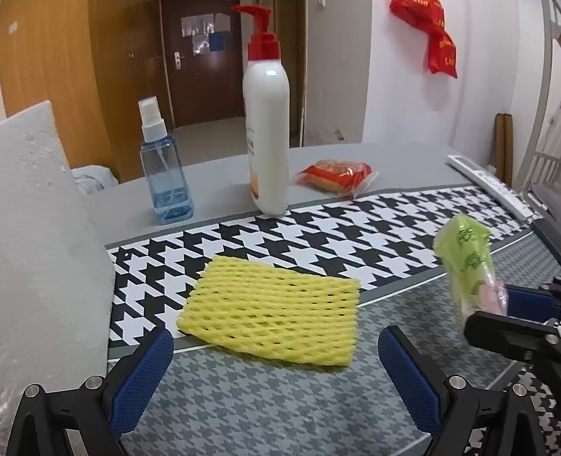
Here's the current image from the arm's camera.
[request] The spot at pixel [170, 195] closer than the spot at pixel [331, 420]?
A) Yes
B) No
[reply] B)
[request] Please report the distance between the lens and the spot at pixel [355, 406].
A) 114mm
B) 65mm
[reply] A)
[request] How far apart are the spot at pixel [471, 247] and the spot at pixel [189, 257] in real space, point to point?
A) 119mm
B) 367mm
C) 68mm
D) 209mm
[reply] D)
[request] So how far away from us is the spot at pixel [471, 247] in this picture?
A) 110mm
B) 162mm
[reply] A)
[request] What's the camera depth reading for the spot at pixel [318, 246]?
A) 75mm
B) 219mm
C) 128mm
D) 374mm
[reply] B)
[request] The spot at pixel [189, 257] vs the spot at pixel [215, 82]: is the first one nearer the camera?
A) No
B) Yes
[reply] B)
